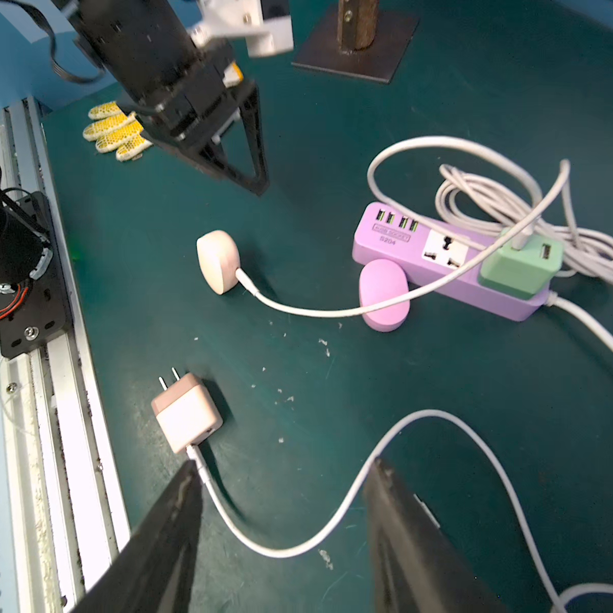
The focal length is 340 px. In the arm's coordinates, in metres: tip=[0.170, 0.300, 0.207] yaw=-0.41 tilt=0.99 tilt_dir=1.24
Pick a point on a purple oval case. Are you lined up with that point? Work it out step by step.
Purple oval case: pixel (383, 294)
Going straight down, the gripper lands at: (311, 492)
Error right in the image ≈ 0.070 m
Error up in the image ≈ 0.142 m
Image right, in the arm's axes = (cos(yaw), sin(yaw)) = (cos(-0.41), sin(-0.41)) = (0.917, -0.399)
Image up, in the arm's axes = (-sin(yaw), cos(yaw)) = (0.399, 0.917)
Move = error right × image right + error up × image up = 0.070 × (0.917, -0.399) + 0.142 × (0.399, 0.917) = (0.121, 0.102) m
New position = tip + move = (0.170, 0.300) + (0.121, 0.102) = (0.291, 0.402) m
Length of the move = √(0.121² + 0.102²) = 0.158 m
Lined up (within 0.02 m)? 0.158 ≥ 0.02, so no
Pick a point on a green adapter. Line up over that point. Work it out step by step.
Green adapter: pixel (521, 266)
Going straight down, the gripper lands at: (311, 492)
Error right in the image ≈ 0.161 m
Error up in the image ≈ 0.134 m
Image right, in the arm's axes = (cos(yaw), sin(yaw)) = (cos(-0.41), sin(-0.41)) = (0.917, -0.399)
Image up, in the arm's axes = (-sin(yaw), cos(yaw)) = (0.399, 0.917)
Move = error right × image right + error up × image up = 0.161 × (0.917, -0.399) + 0.134 × (0.399, 0.917) = (0.201, 0.059) m
New position = tip + move = (0.170, 0.300) + (0.201, 0.059) = (0.371, 0.359) m
Length of the move = √(0.201² + 0.059²) = 0.209 m
Already lined up (within 0.02 m)? 0.209 ≥ 0.02, so no
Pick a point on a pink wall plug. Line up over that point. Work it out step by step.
Pink wall plug: pixel (186, 419)
Going straight down, the gripper lands at: (311, 492)
Error right in the image ≈ -0.098 m
Error up in the image ≈ 0.047 m
Image right, in the arm's axes = (cos(yaw), sin(yaw)) = (cos(-0.41), sin(-0.41)) = (0.917, -0.399)
Image up, in the arm's axes = (-sin(yaw), cos(yaw)) = (0.399, 0.917)
Move = error right × image right + error up × image up = -0.098 × (0.917, -0.399) + 0.047 × (0.399, 0.917) = (-0.071, 0.082) m
New position = tip + move = (0.170, 0.300) + (-0.071, 0.082) = (0.099, 0.382) m
Length of the move = √((-0.071)² + 0.082²) = 0.108 m
Already lined up (within 0.02 m)? 0.108 ≥ 0.02, so no
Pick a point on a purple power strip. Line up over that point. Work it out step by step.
Purple power strip: pixel (444, 259)
Going straight down, the gripper lands at: (311, 492)
Error right in the image ≈ 0.126 m
Error up in the image ≈ 0.167 m
Image right, in the arm's axes = (cos(yaw), sin(yaw)) = (cos(-0.41), sin(-0.41)) = (0.917, -0.399)
Image up, in the arm's axes = (-sin(yaw), cos(yaw)) = (0.399, 0.917)
Move = error right × image right + error up × image up = 0.126 × (0.917, -0.399) + 0.167 × (0.399, 0.917) = (0.182, 0.103) m
New position = tip + move = (0.170, 0.300) + (0.182, 0.103) = (0.352, 0.403) m
Length of the move = √(0.182² + 0.103²) = 0.209 m
Already lined up (within 0.02 m)? 0.209 ≥ 0.02, so no
